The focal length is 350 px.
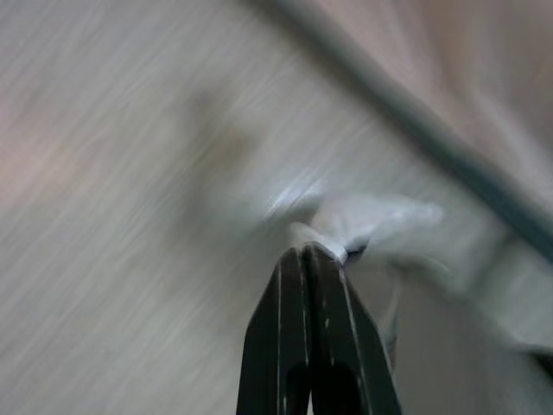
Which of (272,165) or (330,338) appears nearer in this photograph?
(330,338)

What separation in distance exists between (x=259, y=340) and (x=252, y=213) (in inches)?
21.68

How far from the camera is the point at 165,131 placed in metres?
0.61

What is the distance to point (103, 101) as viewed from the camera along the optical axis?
0.60m

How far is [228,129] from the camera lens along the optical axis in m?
0.61

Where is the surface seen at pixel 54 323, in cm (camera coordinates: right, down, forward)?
(-40.7, 21.4, 62.1)

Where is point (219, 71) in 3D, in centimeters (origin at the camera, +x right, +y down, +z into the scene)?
(-10.6, -23.1, 60.4)

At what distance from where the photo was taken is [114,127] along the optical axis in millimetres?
601

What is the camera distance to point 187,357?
62.1 centimetres

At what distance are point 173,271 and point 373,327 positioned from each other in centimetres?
58.8

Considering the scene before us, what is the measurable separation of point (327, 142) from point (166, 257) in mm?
353

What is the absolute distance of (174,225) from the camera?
61.8 cm

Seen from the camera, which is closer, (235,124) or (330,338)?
(330,338)

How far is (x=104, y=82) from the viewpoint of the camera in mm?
603

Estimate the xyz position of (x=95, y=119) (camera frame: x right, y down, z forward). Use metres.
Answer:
(-0.321, -0.147, 0.600)

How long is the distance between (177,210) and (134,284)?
0.15 meters

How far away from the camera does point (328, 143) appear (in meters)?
0.62

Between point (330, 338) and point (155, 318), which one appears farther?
point (155, 318)

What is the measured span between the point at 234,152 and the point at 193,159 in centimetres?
7.5

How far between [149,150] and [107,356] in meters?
0.38

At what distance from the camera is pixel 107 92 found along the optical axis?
60.2 cm
